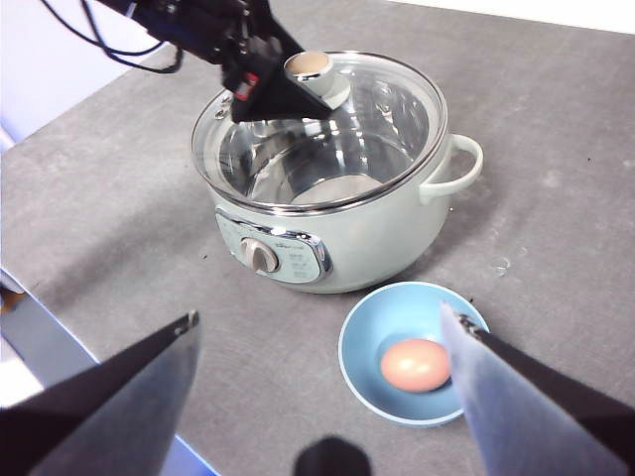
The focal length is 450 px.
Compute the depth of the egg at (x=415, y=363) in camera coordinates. 0.363 meters
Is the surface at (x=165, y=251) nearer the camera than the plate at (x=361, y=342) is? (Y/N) N
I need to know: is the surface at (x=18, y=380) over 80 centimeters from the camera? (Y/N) N
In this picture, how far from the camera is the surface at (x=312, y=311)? 0.452 meters
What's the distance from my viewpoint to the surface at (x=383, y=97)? 0.462 meters
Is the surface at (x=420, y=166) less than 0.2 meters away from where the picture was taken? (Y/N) N
